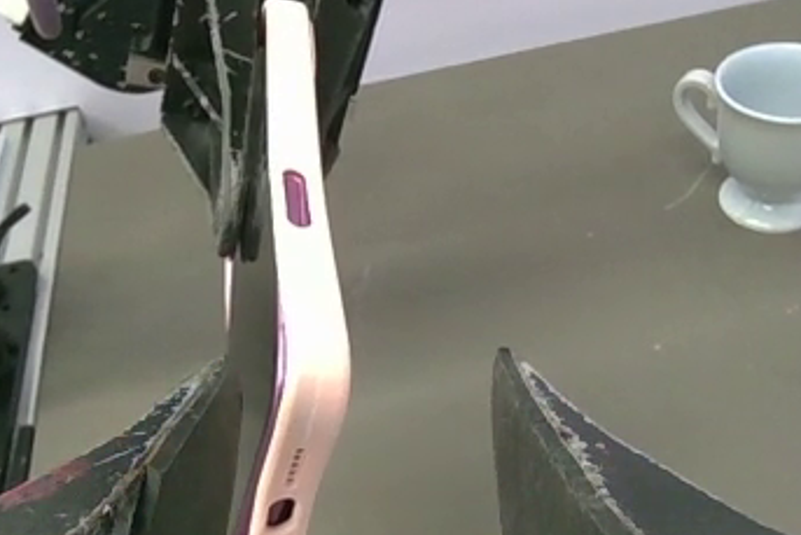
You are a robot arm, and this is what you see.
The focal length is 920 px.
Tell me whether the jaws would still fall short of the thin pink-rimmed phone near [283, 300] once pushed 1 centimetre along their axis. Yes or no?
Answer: yes
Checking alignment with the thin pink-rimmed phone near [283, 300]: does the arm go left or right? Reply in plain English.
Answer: left
